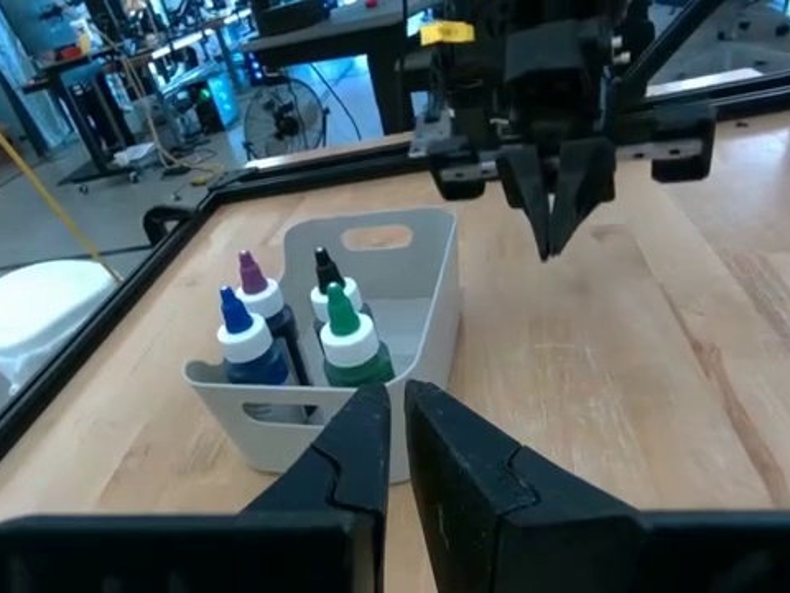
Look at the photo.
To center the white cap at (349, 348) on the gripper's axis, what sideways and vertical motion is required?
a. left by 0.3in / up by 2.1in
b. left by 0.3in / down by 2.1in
b. left by 0.3in / down by 2.1in
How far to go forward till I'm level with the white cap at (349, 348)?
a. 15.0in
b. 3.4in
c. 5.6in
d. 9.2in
c. 5.6in
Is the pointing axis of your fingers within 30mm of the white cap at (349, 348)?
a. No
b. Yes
a. No
